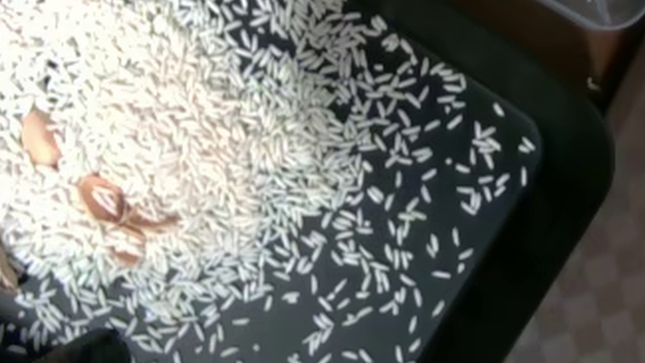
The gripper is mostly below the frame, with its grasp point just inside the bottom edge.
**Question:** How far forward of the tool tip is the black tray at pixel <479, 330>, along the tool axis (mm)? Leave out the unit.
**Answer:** 109

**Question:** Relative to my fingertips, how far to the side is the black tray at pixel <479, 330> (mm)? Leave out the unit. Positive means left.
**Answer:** -24

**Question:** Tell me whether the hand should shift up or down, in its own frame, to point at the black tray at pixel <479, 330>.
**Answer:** down

